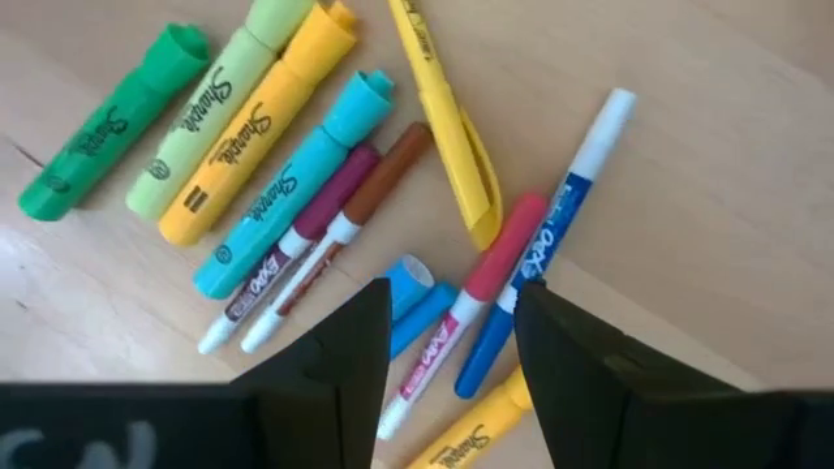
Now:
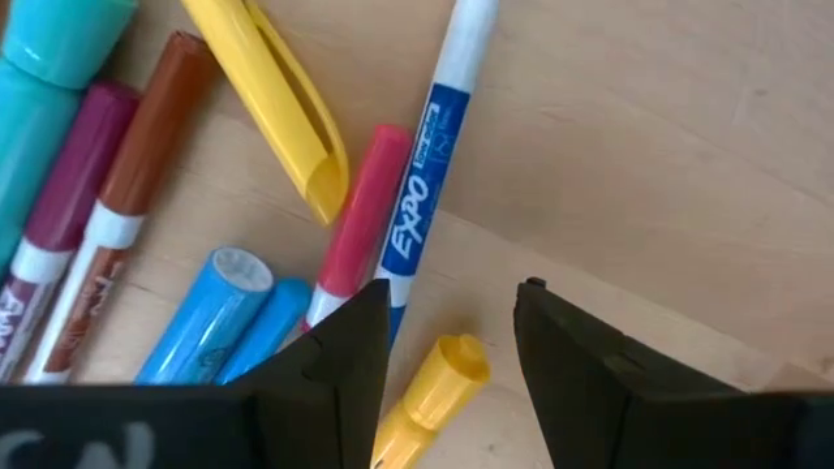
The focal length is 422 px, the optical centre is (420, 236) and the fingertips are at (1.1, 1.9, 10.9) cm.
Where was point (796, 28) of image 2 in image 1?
out of view
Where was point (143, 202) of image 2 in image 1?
[366, 218]
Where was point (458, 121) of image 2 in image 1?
[581, 198]
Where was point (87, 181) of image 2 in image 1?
[337, 200]
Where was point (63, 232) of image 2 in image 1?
[315, 228]
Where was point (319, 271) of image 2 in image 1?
[466, 281]
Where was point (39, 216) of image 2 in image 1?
[304, 216]
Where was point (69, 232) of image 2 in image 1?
[318, 228]
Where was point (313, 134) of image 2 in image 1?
[483, 192]
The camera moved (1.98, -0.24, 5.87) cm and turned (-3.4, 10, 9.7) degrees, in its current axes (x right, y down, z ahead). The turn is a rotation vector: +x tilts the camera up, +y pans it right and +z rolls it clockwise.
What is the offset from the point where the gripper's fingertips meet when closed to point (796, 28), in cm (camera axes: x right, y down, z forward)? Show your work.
Match in image 1: out of view, so can't triangulate
Depth ≈ 10.7 cm
Right of the camera = (x - centre x) * depth / focal length = (796 - 420) * 10.7 / 422 = 9.5 cm
Down from the camera = (y - centre y) * depth / focal length = (28 - 236) * 10.7 / 422 = -5.3 cm
From the fingertips = (right, down, depth) - fingertips = (9.5, -5.3, 10.7) - (1.1, 1.9, 10.9) = (8.4, -7.2, -0.2) cm
Between the fingers? no
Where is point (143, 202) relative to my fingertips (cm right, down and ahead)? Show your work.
Match in image 1: (366, 218)
Lens distortion: small
Corrected for the turn = (366, 218) rotated by (3.4, -10, -9.7) degrees = (284, 208)
Parallax in x = 284 - 143 = 141 px
Pixels from centre = 284 - 420 = -136 px
Depth = (focal length * move right - pixels from centre * move ahead) / parallax = (422 * 1.98 - (-136) * 5.87) / 141 = (835.56 - (-798.32)) / 141 = 1633.88 / 141 = 11.6 cm
Right of the camera = (x - centre x) * depth / focal length = (143 - 420) * 11.6 / 422 = -7.6 cm
Down from the camera = (y - centre y) * depth / focal length = (202 - 236) * 11.6 / 422 = -0.9 cm
From the fingertips = (right, down, depth) - fingertips = (-7.6, -0.9, 11.6) - (1.1, 1.9, 10.9) = (-8.7, -2.8, 0.7) cm
Between the fingers? no
